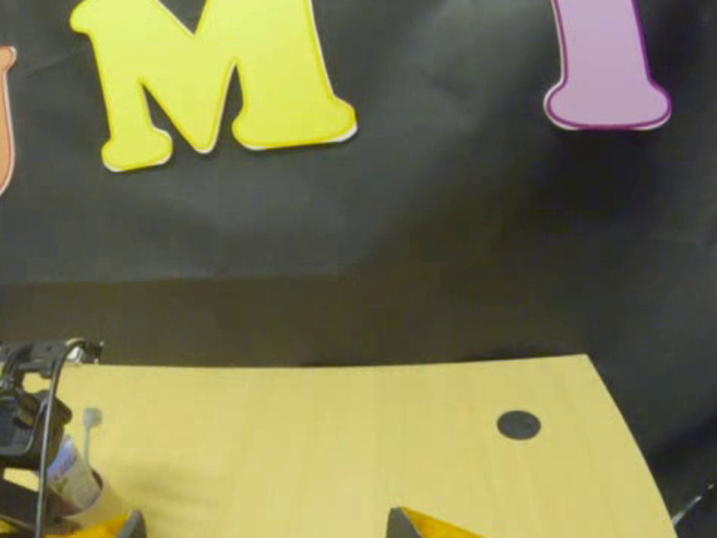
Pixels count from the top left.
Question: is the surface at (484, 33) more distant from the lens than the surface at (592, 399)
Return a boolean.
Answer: False

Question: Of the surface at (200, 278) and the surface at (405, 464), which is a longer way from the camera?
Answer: The surface at (200, 278), I'd say.

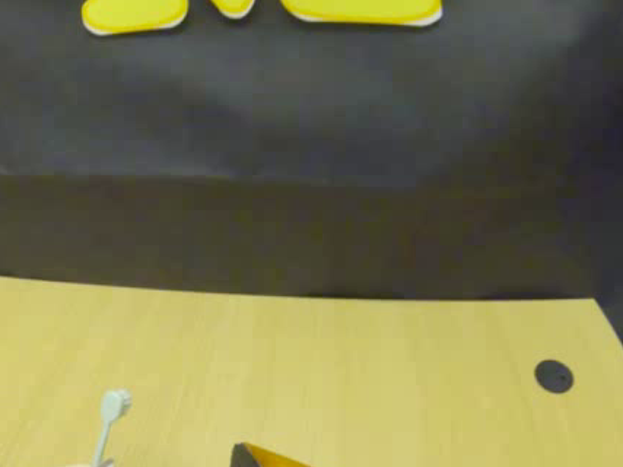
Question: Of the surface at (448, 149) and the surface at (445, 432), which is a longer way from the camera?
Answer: The surface at (448, 149), I'd say.

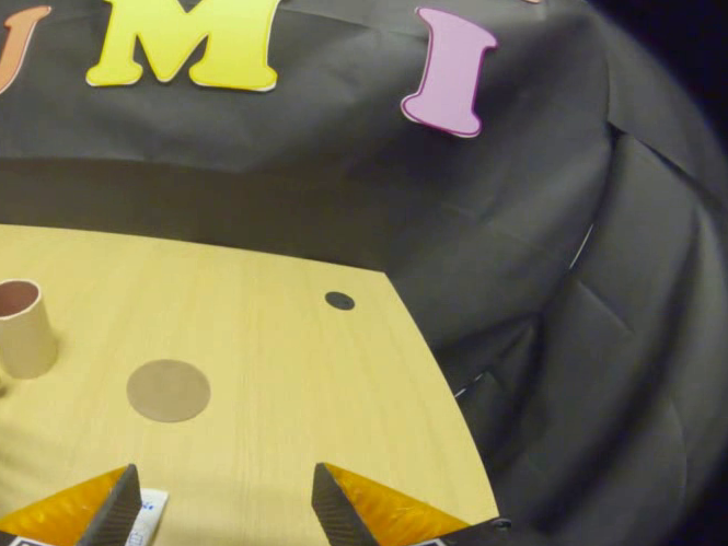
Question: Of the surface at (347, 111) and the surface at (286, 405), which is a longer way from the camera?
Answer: The surface at (347, 111), I'd say.

